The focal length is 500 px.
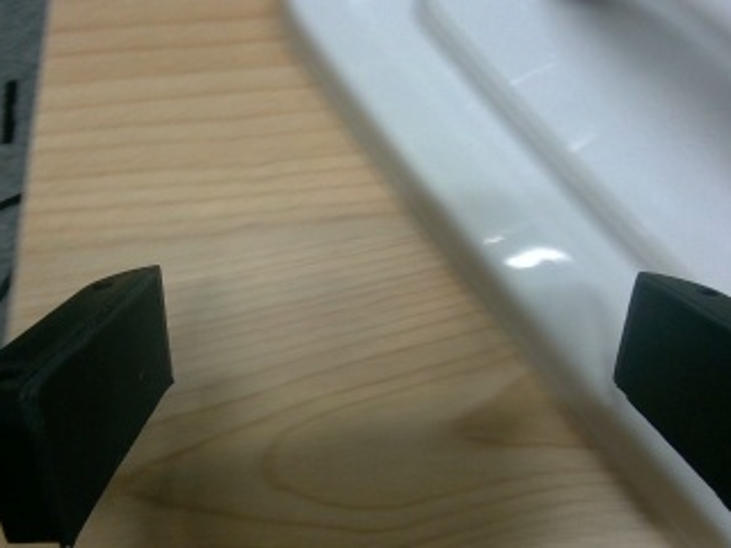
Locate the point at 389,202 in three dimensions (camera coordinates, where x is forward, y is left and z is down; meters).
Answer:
(0.137, -0.006, -0.020)

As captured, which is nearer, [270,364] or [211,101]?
[270,364]

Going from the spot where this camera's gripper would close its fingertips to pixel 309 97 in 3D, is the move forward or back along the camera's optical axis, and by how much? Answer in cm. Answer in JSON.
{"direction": "forward", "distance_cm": 3.5}

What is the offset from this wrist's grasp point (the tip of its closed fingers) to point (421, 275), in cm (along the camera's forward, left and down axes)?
(1.6, -0.9, -0.7)

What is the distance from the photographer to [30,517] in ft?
0.202

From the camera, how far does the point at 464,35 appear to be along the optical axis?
159mm

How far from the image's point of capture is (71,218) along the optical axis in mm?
127

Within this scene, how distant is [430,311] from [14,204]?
35.08 inches

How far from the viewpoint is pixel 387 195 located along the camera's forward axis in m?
0.138

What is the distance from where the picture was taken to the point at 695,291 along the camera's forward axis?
84 millimetres

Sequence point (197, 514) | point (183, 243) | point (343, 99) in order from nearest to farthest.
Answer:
1. point (197, 514)
2. point (183, 243)
3. point (343, 99)

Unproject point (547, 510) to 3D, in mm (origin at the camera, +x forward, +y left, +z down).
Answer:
(110, -40, 52)

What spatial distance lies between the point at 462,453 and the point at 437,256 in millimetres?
49

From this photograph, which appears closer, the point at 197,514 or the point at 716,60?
the point at 197,514

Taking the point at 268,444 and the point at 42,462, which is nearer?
the point at 42,462

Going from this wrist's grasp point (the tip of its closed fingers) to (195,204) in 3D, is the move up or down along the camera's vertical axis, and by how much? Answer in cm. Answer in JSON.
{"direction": "up", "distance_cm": 2.6}

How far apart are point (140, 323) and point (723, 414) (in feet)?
0.302

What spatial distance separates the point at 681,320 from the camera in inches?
3.20

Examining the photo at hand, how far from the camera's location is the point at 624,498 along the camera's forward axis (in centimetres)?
11.3

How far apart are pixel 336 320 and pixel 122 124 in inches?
3.34

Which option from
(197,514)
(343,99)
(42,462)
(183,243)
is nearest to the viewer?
(42,462)

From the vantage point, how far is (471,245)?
130mm

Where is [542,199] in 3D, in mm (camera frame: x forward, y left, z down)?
(136, -48, -20)

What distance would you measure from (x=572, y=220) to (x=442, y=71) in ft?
0.196

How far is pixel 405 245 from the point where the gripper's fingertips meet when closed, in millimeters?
25

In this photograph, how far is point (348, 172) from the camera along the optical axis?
0.458ft

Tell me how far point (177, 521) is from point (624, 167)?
0.145 m
